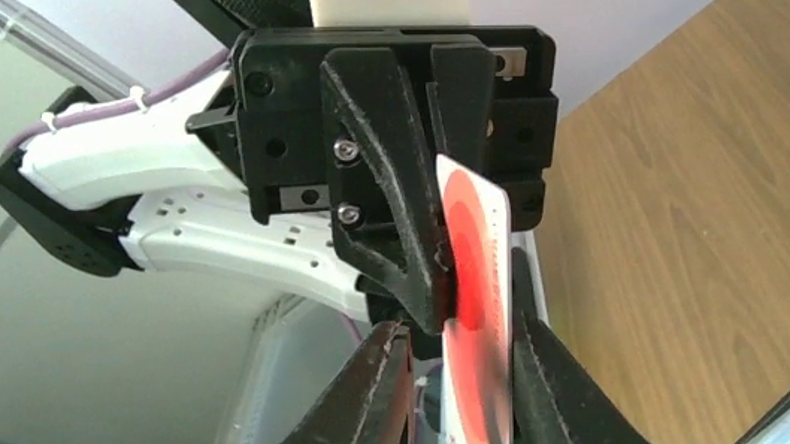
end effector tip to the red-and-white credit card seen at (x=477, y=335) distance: 0.7 centimetres
